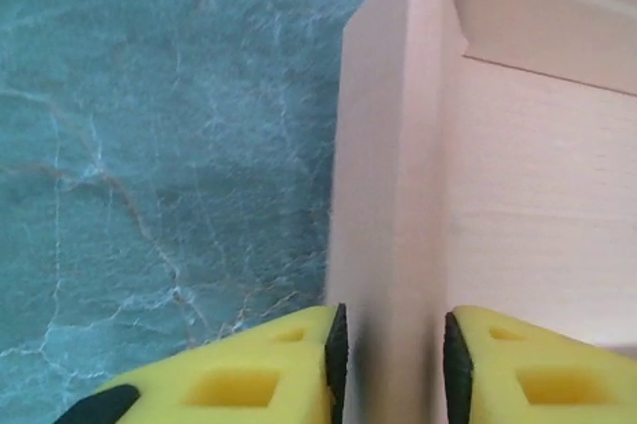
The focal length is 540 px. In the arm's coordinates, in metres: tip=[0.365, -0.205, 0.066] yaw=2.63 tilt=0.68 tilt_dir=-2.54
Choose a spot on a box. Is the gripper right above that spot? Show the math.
Box: pixel (584, 149)
Where the gripper would land: (395, 332)
Error right in the picture ≈ 0.081 m
Error up in the picture ≈ 0.040 m
Picture right, in the arm's axes = (cos(yaw), sin(yaw)) = (cos(2.63), sin(2.63)) = (-0.872, 0.490)
Picture up, in the arm's axes = (-sin(yaw), cos(yaw)) = (-0.490, -0.872)
Move = error right × picture right + error up × picture up = 0.081 × (-0.872, 0.490) + 0.040 × (-0.490, -0.872) = (-0.090, 0.005) m
Target = tip + move = (0.365, -0.205) + (-0.090, 0.005) = (0.275, -0.200) m
Distance to move = √((-0.090)² + 0.005²) = 0.090 m
Lined up (within 0.02 m)? 0.090 ≥ 0.02, so no
